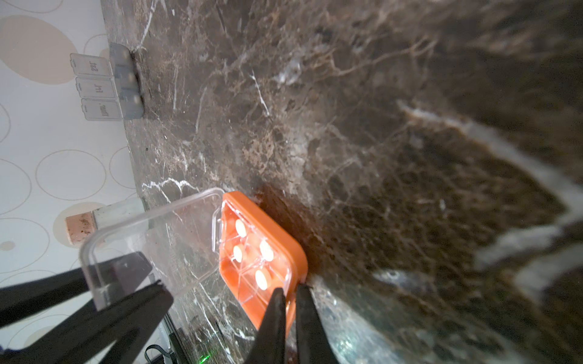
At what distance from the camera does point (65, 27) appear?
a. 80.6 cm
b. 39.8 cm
b. 39.8 cm
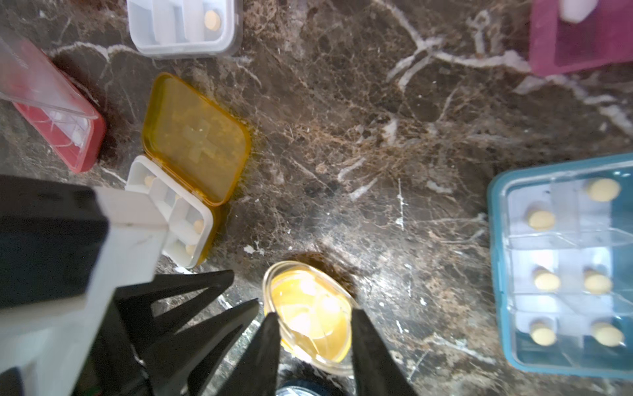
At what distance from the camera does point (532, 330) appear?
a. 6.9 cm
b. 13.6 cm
b. 13.6 cm
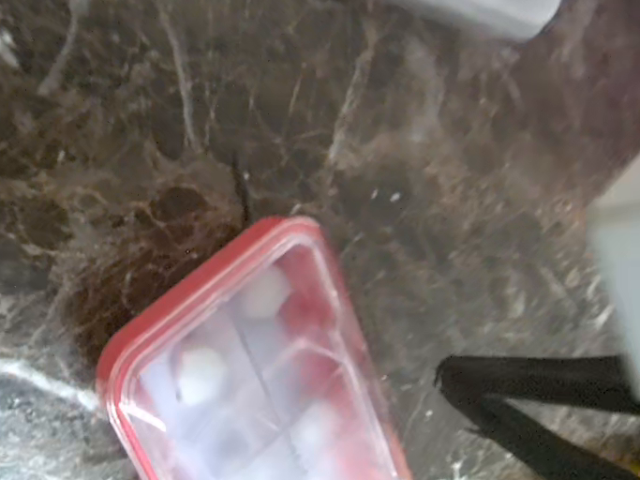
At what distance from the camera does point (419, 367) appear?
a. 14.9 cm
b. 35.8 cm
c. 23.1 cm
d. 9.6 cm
c. 23.1 cm
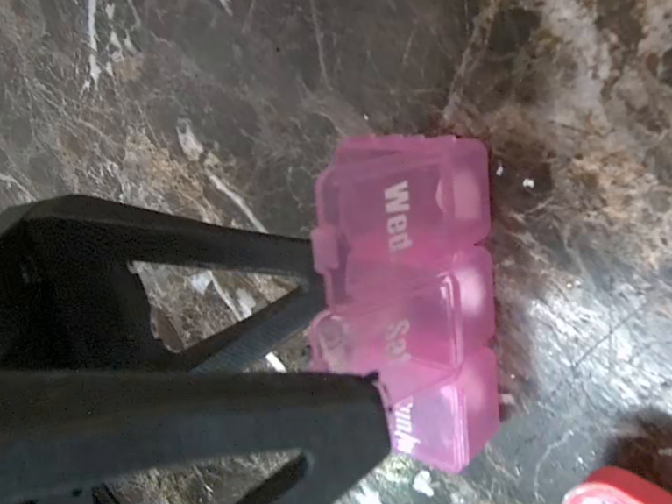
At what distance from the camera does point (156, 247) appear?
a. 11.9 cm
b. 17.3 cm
b. 17.3 cm
